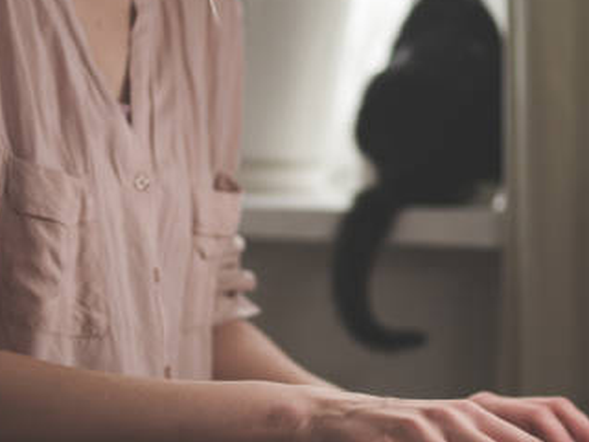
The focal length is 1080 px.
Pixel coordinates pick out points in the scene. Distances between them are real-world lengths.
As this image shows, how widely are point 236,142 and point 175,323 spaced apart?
0.23m

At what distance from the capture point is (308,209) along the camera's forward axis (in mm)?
1516

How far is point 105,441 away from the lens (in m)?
0.63

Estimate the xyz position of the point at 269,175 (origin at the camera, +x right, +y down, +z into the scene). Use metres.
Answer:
(-0.04, -0.07, 1.68)

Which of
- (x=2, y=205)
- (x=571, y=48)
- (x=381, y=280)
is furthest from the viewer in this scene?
(x=381, y=280)

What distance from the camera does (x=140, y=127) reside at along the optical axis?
2.86ft

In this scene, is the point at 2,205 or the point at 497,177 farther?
the point at 497,177

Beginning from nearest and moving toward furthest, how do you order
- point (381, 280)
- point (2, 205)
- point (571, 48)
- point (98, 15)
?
point (2, 205)
point (98, 15)
point (571, 48)
point (381, 280)

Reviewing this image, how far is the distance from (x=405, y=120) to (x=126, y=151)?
67 centimetres

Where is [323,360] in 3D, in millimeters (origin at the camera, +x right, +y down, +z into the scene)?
(45, 219, 1695)

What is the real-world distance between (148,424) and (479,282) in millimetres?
1031

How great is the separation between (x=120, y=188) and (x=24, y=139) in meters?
0.09

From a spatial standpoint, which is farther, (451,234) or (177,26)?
(451,234)

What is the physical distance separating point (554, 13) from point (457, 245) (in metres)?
0.33

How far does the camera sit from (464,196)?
1514mm

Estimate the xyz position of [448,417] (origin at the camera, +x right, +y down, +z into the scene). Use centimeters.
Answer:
(8, 10, 55)

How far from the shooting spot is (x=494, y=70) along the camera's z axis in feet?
4.81

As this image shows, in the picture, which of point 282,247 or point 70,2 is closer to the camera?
point 70,2

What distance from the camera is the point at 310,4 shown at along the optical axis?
5.22ft

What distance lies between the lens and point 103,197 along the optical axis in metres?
0.82

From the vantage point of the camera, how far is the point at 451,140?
4.80ft

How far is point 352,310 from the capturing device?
1446 millimetres

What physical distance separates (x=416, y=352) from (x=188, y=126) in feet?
2.56
